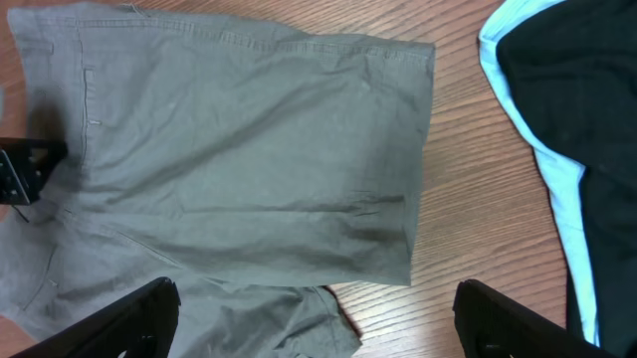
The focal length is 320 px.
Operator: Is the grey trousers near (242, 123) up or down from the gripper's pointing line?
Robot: down
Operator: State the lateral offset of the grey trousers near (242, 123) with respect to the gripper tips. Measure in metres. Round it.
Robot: left 0.09
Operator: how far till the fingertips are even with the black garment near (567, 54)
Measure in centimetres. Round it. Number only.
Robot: 26
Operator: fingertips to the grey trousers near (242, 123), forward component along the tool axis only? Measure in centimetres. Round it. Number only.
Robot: 31
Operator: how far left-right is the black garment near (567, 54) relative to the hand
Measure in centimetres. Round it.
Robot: right 24
